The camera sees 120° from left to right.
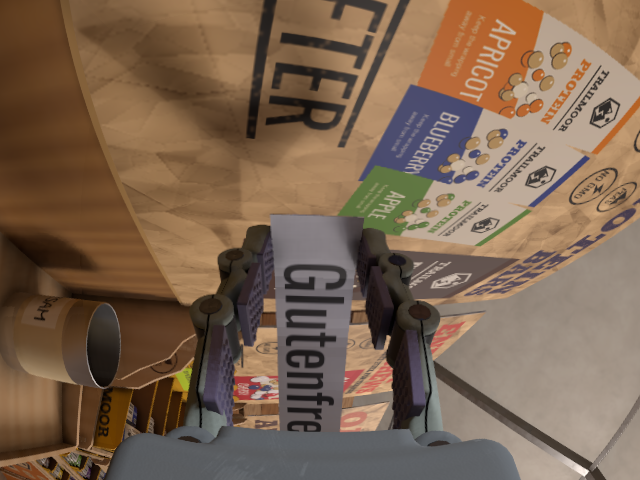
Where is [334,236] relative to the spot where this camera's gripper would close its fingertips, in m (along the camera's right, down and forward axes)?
(0.009, -0.013, 0.003)

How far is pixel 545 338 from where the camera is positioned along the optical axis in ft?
6.144

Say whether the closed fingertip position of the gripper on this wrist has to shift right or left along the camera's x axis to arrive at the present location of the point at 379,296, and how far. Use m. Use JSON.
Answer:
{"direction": "right", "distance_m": 0.023}

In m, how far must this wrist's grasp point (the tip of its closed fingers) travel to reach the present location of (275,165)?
0.073

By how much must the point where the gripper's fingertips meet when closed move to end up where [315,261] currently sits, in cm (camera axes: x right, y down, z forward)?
(0.0, -0.1, 1.3)

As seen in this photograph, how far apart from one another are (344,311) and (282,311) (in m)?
0.035

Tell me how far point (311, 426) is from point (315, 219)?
5.74 inches

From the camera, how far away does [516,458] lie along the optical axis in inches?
74.47

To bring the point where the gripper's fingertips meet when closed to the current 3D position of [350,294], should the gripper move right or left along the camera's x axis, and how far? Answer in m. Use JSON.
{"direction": "right", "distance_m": 0.019}

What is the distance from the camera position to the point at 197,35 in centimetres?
9.9

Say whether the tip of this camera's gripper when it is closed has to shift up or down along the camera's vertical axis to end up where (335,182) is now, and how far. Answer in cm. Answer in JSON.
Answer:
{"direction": "up", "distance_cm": 4.9}

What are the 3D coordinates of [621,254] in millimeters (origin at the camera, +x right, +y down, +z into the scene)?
(2046, 98, 1351)

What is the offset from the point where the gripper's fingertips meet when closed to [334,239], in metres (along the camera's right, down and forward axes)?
(0.009, -0.012, 0.004)

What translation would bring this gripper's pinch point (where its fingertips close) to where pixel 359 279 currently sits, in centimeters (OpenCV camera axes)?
(2.1, 0.7, 0.4)

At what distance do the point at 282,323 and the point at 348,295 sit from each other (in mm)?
42

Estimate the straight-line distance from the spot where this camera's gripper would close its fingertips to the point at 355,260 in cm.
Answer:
2.4

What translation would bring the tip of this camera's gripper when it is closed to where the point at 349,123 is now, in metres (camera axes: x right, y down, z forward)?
(0.018, -0.074, 0.014)

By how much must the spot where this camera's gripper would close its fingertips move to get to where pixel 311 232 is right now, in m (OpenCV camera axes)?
(-0.002, -0.015, 0.001)

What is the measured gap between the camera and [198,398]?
0.066 meters

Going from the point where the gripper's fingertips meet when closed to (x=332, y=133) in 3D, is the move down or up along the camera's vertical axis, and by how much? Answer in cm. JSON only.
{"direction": "up", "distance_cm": 7.0}
